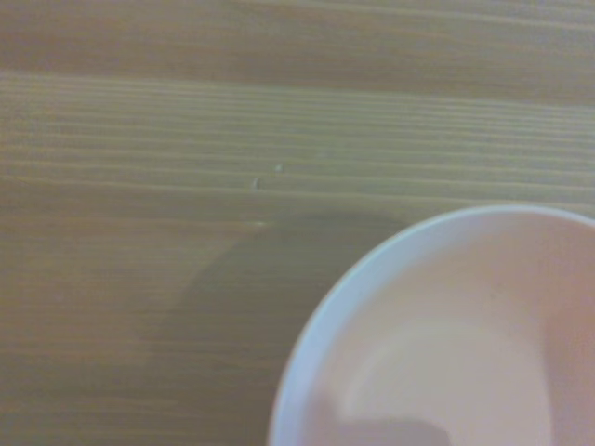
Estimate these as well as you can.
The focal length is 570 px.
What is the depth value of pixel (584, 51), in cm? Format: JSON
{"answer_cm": 23.6}
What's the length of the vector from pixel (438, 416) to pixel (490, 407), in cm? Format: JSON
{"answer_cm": 1.8}
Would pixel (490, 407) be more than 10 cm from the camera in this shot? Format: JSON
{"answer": true}
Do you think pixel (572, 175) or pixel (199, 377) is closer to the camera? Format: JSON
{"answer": "pixel (199, 377)"}
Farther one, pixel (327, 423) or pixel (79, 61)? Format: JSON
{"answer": "pixel (79, 61)"}
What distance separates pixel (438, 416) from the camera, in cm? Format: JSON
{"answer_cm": 18.2}
